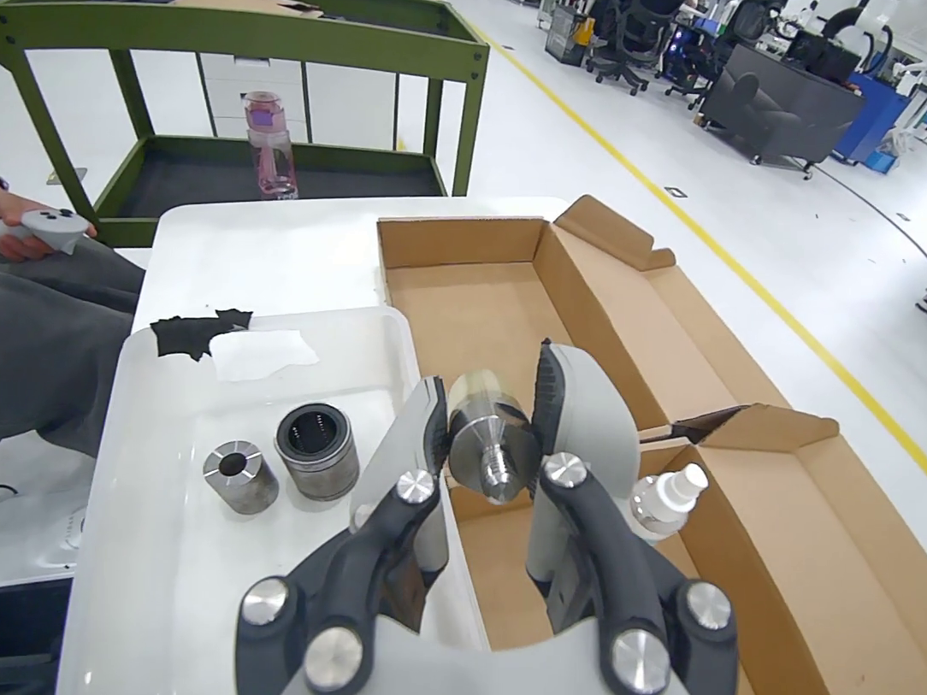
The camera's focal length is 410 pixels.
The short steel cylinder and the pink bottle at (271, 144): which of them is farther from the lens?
The pink bottle
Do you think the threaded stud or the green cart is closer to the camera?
The threaded stud
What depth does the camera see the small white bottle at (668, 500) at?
25.4 cm
